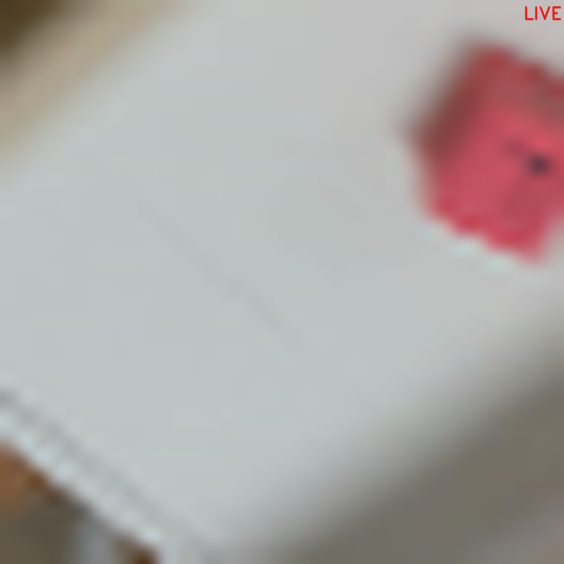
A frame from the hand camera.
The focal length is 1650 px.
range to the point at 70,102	345 mm
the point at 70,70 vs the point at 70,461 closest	the point at 70,70
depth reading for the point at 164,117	414 mm
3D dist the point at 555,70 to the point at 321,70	58 mm
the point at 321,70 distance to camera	408 mm
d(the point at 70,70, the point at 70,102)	7 mm
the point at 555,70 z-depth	405 mm
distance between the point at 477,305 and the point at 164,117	100 mm
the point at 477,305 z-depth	444 mm
